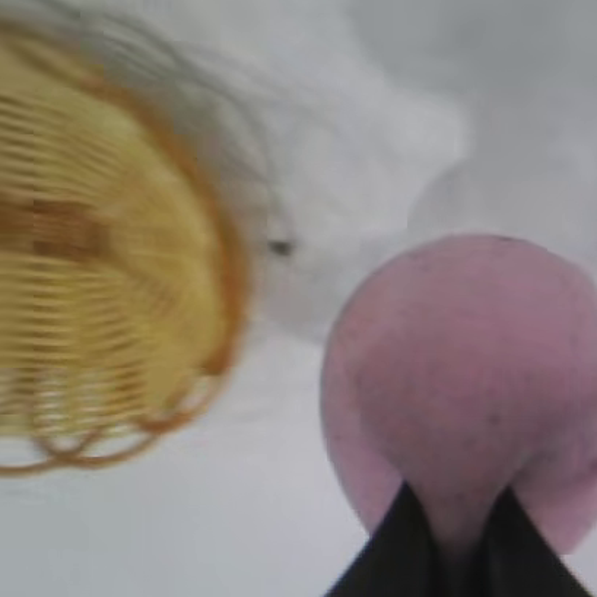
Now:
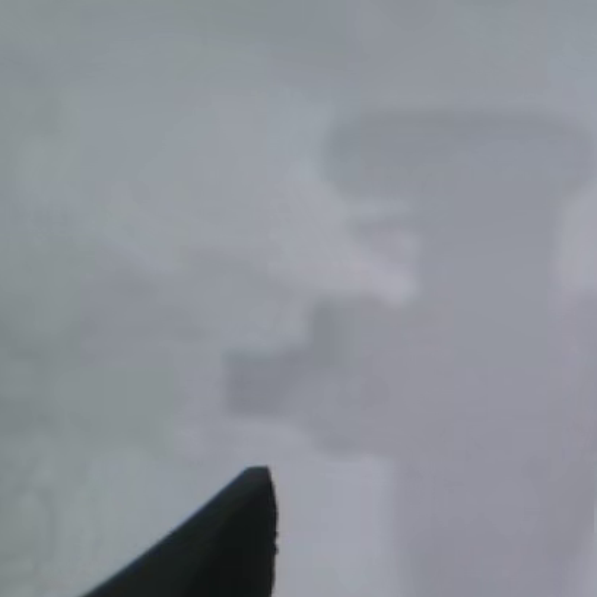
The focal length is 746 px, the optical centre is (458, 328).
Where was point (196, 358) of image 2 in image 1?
[583, 127]
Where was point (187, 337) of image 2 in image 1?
[581, 98]
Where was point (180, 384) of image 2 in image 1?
[552, 157]
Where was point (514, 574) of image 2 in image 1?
out of view
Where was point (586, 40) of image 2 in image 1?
out of view
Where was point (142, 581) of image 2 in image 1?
on the gripper
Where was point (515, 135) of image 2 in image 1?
out of view
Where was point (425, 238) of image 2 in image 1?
out of view
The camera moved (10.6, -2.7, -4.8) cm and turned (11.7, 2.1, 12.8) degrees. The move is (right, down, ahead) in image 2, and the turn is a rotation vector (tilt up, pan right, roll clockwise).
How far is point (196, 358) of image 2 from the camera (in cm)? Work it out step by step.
Same point in image 1: (583, 127)
Lens distortion: small
Corrected for the turn = (583, 127) rotated by (-11.7, -2.1, -12.8) degrees = (522, 265)
Parallax in x = 522 - 196 = 326 px
Pixels from centre = 522 - 458 = 64 px
Depth = (focal length · move right - pixels from centre · move ahead) / parallax = (746 · 10.6 - 64 · (-4.8)) / 326 = (7907.6 - (-307.2)) / 326 = 8214.8 / 326 = 25.2 cm
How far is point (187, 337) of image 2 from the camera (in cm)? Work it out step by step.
Same point in image 1: (581, 98)
Lens distortion: small
Corrected for the turn = (581, 98) rotated by (-11.7, -2.1, -12.8) degrees = (514, 239)
Parallax in x = 514 - 187 = 327 px
Pixels from centre = 514 - 458 = 56 px
Depth = (focal length · move right - pixels from centre · move ahead) / parallax = (746 · 10.6 - 56 · (-4.8)) / 327 = (7907.6 - (-268.8)) / 327 = 8176.4 / 327 = 25.0 cm
